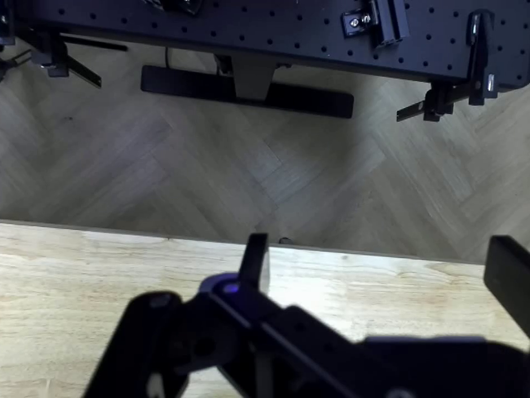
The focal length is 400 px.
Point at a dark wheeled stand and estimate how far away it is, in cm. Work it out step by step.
Position in the image: (192, 87)
Opposite edges: (144, 65), (345, 92)
Size in the image = sqrt((345 - 144)**2 + (92 - 65)**2) = 203 px
Actual size ~ 60.1 cm
Depth = focal length * actual size / size in the image = 400 * 60.1 / 203 = 118.4 cm
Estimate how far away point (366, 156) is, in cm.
131.8
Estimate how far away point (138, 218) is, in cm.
122.2
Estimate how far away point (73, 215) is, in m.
1.193
